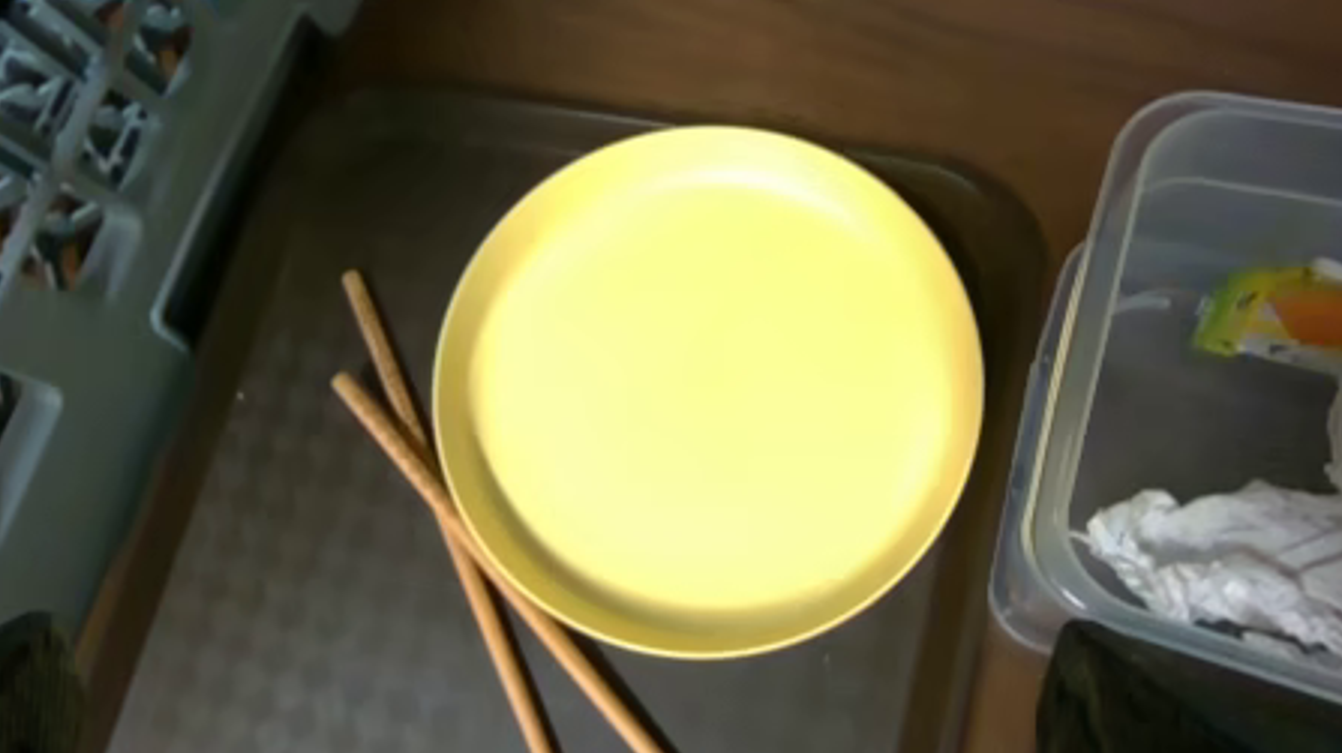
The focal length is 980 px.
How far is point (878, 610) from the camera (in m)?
0.313
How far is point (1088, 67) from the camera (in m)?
0.349
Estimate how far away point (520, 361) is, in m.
0.367
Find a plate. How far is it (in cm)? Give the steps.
Location: (713, 352)
Opposite edges: (436, 391), (980, 391)
Apparent size = 980 - 436 = 544 px
Physical size ≈ 18.5 cm
Distance = focal length · physical size / apparent size = 980 · 18.5 / 544 = 33.3 cm
